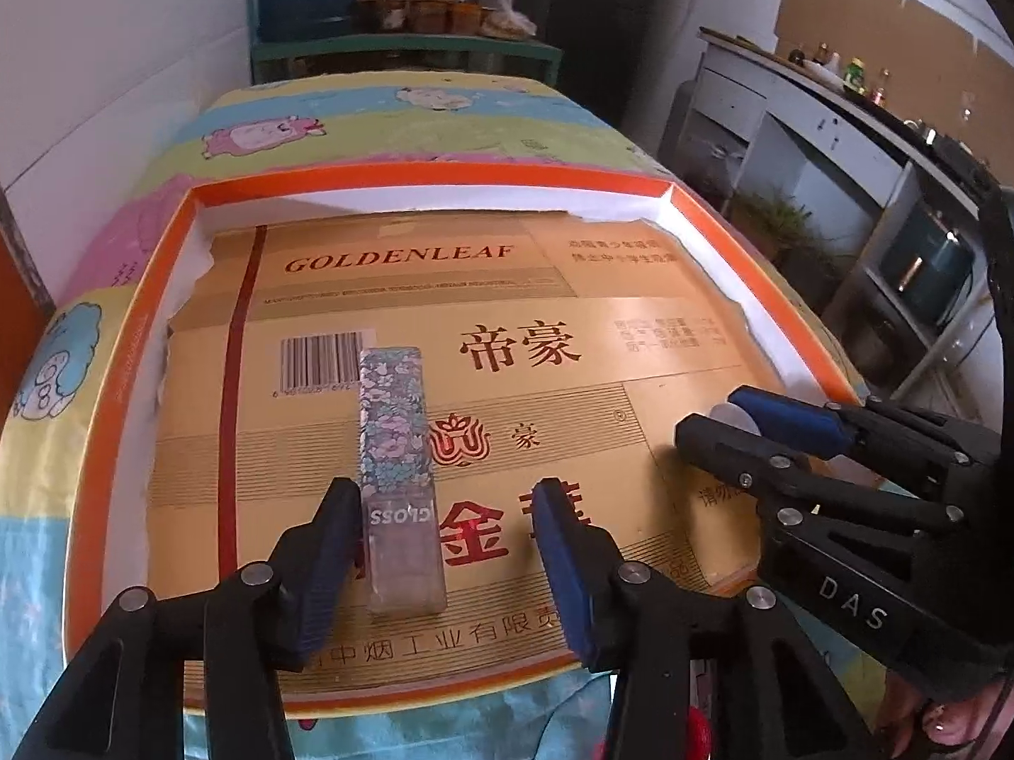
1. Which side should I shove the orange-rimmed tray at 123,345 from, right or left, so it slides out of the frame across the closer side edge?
right
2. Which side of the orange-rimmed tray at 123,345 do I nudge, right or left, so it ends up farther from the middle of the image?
right
